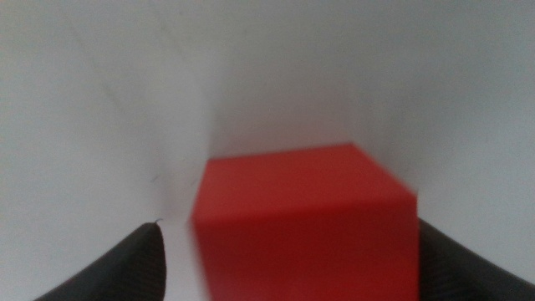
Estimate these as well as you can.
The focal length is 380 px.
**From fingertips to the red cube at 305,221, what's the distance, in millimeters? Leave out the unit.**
27

